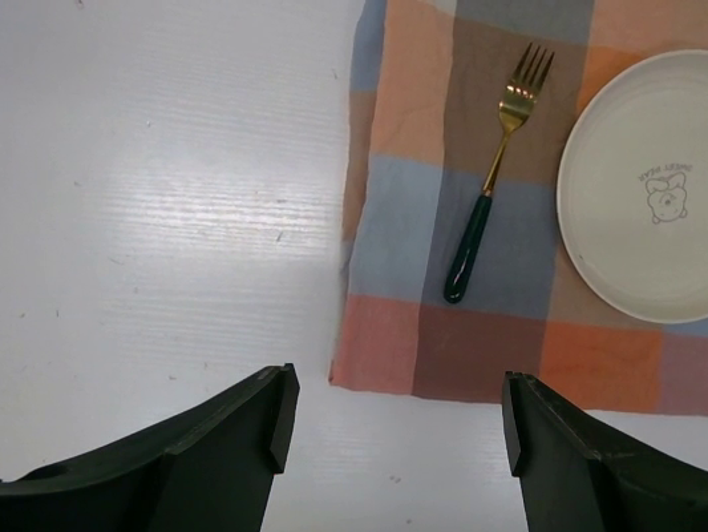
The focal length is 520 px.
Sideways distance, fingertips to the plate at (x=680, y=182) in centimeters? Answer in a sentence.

That's 21.1 centimeters to the right.

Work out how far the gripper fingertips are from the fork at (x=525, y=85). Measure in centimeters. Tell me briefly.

Around 30.6 centimeters to the fork.

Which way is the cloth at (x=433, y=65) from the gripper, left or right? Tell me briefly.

Right, no doubt.

